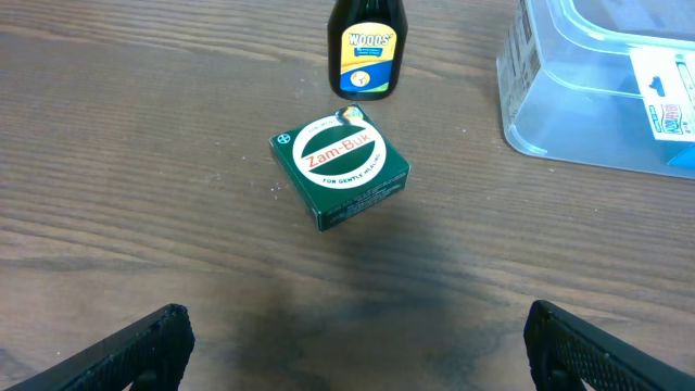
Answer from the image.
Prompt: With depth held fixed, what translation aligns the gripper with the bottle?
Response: 0.4 in to the right, 2.9 in up

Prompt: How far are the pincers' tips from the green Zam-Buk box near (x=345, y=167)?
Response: 4.9 in

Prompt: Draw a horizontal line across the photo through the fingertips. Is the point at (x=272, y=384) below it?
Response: yes

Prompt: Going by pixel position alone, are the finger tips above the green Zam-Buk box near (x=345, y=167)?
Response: no

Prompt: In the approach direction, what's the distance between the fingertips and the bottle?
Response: 6.8 in

